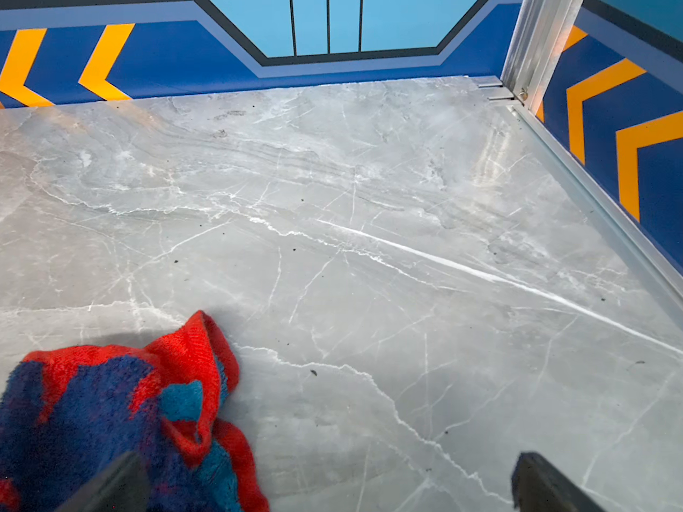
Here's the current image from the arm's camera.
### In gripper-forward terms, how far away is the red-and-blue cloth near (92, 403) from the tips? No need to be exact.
Approx. 5 centimeters

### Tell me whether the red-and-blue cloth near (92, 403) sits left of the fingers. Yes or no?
Yes

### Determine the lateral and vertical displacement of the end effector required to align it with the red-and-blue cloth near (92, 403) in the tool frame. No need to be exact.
10 centimeters to the left, then 3 centimeters down

